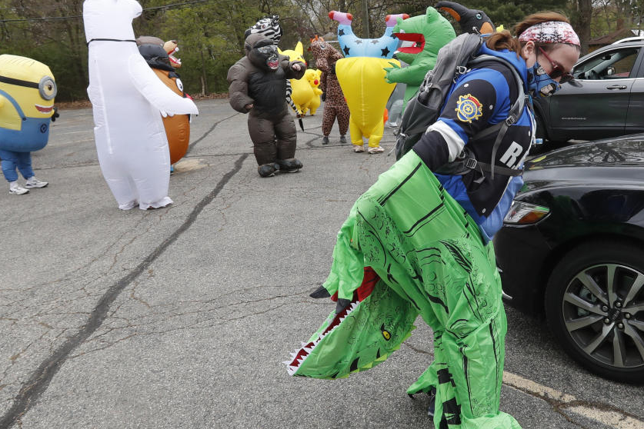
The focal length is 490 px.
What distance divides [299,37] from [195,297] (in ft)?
91.2

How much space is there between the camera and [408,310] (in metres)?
2.09

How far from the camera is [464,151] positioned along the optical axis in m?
1.76

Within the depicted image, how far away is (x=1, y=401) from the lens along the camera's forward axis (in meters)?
2.68

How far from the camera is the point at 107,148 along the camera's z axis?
5879mm

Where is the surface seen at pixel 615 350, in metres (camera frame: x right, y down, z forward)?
(1.45, 0.67, 2.44)

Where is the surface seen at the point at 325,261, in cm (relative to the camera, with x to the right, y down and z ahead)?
(3, 41, 434)

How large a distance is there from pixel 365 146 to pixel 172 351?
24.6 feet

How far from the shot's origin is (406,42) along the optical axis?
740 centimetres

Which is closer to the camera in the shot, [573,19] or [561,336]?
[561,336]

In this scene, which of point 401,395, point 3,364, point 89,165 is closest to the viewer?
point 401,395

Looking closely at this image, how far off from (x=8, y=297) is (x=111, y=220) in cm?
207

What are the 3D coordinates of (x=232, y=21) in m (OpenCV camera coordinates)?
(-5.00, -10.84, 27.52)

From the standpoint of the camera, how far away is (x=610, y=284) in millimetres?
2397

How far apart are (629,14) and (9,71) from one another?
35624 mm

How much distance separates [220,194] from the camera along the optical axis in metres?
6.82

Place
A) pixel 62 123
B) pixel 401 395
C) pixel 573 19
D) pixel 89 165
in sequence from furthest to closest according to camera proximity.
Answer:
1. pixel 573 19
2. pixel 62 123
3. pixel 89 165
4. pixel 401 395

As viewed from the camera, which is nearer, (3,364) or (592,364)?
(592,364)

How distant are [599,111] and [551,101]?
2.38ft

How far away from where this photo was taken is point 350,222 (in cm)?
172

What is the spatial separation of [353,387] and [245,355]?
717mm

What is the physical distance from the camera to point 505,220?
9.27 ft

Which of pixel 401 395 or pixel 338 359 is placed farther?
pixel 401 395
